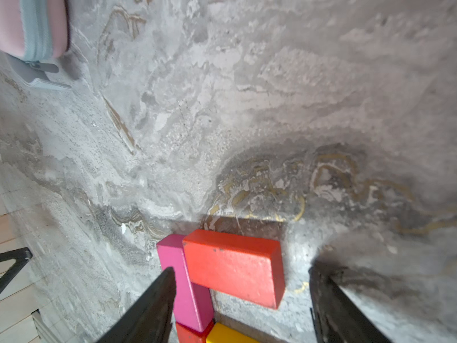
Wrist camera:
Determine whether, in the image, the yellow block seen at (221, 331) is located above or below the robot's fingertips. In the image, the yellow block seen at (221, 331) is below the robot's fingertips.
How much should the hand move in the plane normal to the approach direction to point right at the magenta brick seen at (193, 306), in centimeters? Move the gripper 3.6 centimeters to the left and 5.1 centimeters down.
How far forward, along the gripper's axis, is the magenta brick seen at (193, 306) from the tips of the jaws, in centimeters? Roughly 1.7 centimeters ahead of the tips.
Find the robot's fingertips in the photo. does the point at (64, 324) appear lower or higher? In the photo, the point at (64, 324) appears lower than the robot's fingertips.
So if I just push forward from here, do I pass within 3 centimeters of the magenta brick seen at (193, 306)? No.
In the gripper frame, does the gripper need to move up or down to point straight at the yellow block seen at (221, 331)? In the end effector's frame, the vertical direction toward the yellow block seen at (221, 331) is down.
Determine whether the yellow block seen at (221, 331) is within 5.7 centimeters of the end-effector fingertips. No.
